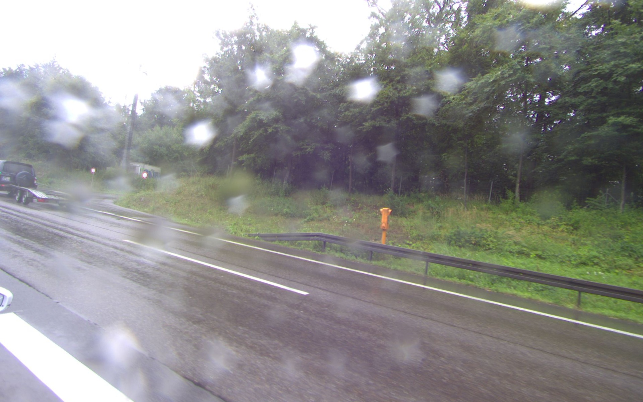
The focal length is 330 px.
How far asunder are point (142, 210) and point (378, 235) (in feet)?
50.5

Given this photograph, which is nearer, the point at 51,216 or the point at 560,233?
the point at 560,233

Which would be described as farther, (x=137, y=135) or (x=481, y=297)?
(x=137, y=135)

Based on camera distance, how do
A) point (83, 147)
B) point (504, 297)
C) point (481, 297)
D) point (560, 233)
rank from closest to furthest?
point (504, 297) < point (481, 297) < point (560, 233) < point (83, 147)

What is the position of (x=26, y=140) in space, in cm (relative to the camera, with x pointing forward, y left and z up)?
(4728, 4244, 951)

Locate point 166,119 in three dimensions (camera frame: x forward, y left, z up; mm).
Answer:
(70390, 33304, 18664)

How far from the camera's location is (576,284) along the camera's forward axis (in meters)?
8.69

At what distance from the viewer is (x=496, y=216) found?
14978 mm

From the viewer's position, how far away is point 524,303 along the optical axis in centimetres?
940

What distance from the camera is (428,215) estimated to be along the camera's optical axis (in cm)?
1610

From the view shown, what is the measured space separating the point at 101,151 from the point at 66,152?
13.8 m

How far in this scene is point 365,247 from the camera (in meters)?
11.9

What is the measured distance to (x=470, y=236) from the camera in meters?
12.9

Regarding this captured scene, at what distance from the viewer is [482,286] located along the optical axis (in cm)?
980

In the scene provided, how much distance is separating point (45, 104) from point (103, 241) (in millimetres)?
52113

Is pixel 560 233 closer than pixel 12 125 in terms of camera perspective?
Yes

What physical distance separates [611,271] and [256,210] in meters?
15.6

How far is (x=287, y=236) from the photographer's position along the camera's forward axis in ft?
45.6

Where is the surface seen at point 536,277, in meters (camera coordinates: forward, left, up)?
(9.21, -5.95, -1.80)

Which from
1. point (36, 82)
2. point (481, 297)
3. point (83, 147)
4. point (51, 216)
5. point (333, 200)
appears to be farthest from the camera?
point (36, 82)

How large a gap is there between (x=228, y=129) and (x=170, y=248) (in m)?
21.2

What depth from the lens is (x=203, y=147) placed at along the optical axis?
31830 mm

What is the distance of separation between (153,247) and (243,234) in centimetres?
649
